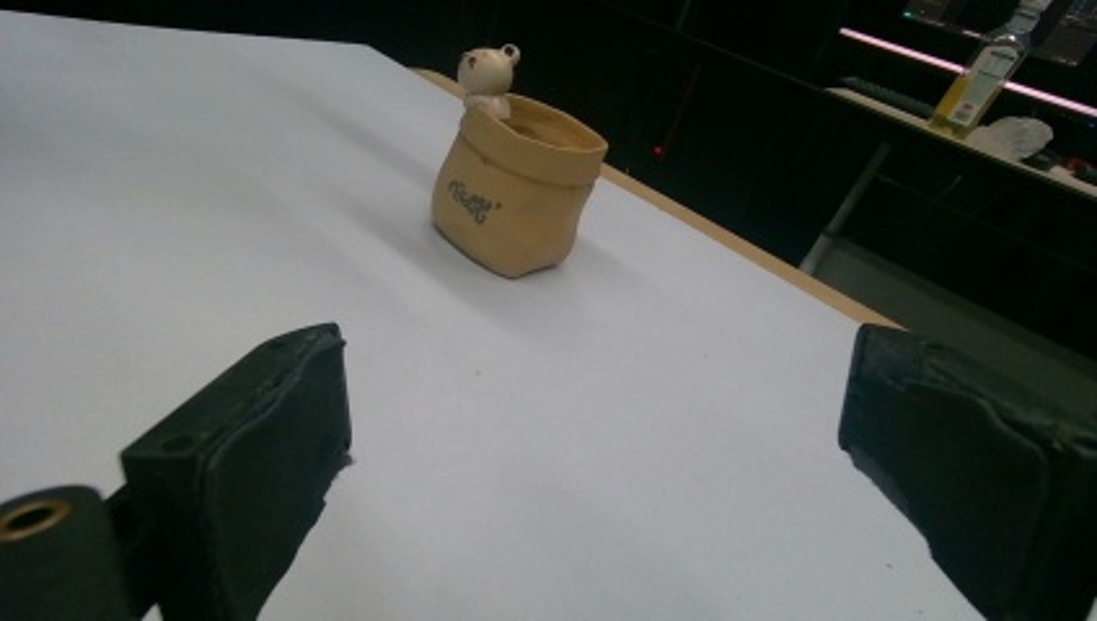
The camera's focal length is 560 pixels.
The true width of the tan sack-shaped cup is 7.6 centimetres.
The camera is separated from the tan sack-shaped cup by 27.3 centimetres.
